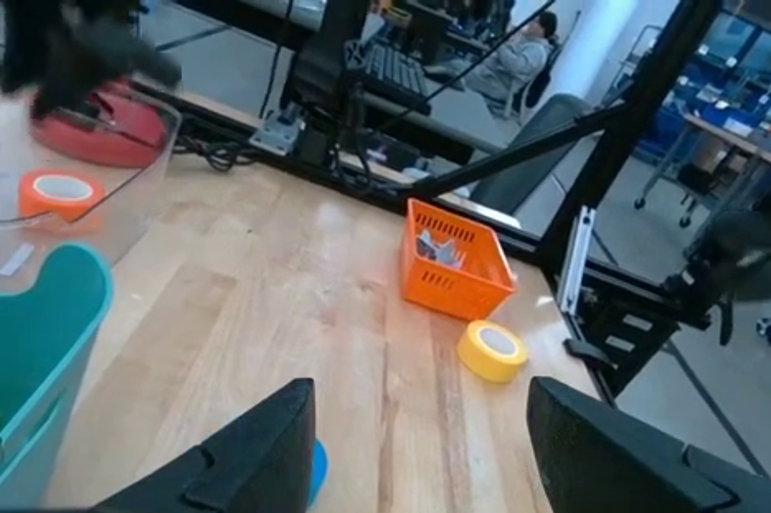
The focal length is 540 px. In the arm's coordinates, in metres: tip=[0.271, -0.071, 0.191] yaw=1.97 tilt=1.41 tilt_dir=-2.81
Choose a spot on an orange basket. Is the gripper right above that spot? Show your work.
Orange basket: at (463, 291)
Where the gripper would land: below the image
Error right in the image ~ 0.142 m
Error up in the image ~ 0.378 m
Image right, in the arm's axes = (cos(yaw), sin(yaw)) = (cos(1.97), sin(1.97)) = (-0.389, 0.921)
Image up, in the arm's axes = (-sin(yaw), cos(yaw)) = (-0.921, -0.389)
Move = error right * image right + error up * image up = 0.142 * (-0.389, 0.921) + 0.378 * (-0.921, -0.389) = (-0.403, -0.016) m
New position = tip + move = (0.271, -0.071) + (-0.403, -0.016) = (-0.132, -0.087) m
Distance to move = sqrt((-0.403)**2 + (-0.016)**2) = 0.403 m
Lined up (within 0.02 m)? 0.403 >= 0.02, so no
